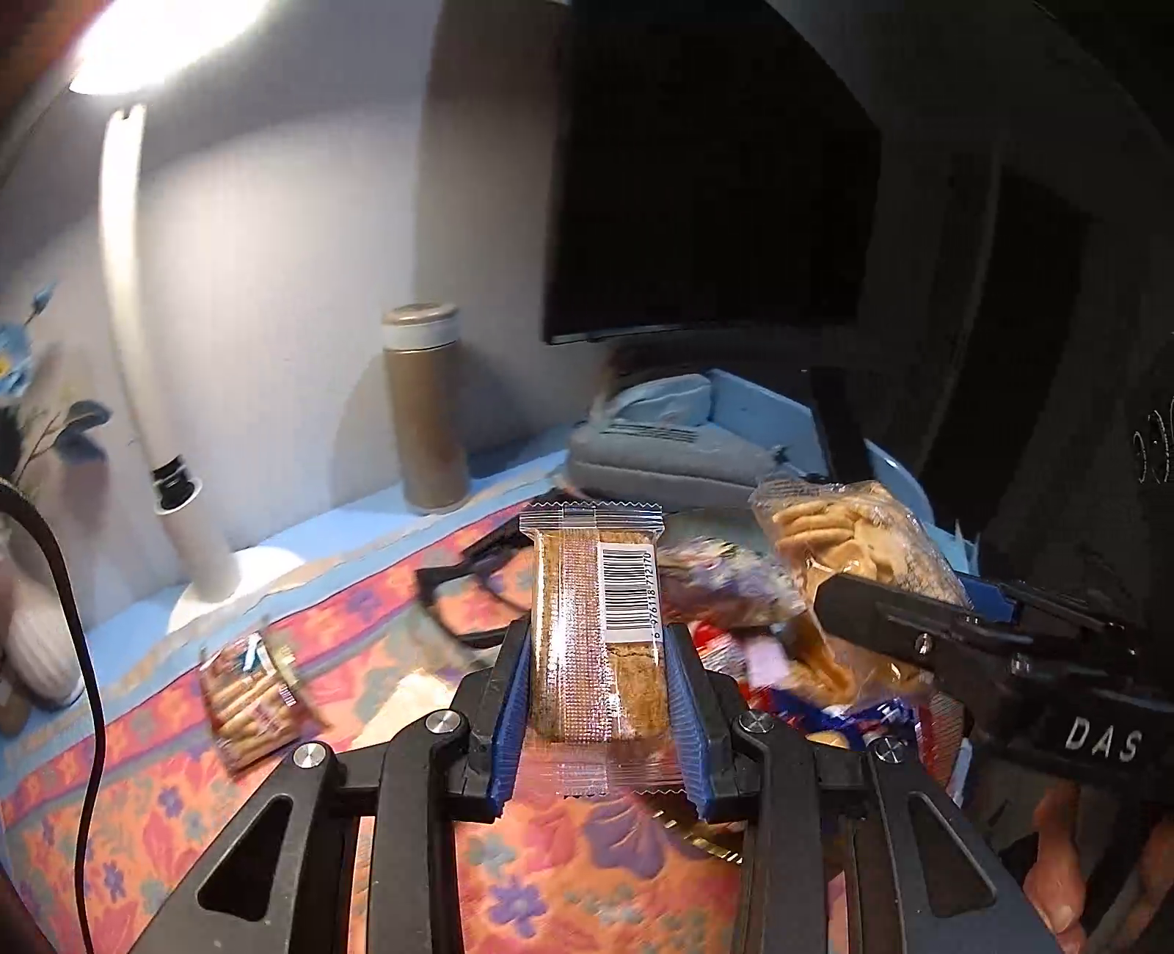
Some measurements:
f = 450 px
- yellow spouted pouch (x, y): Not visible.
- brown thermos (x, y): (426,411)
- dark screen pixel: (703,167)
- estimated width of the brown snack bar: 1.3 inches.
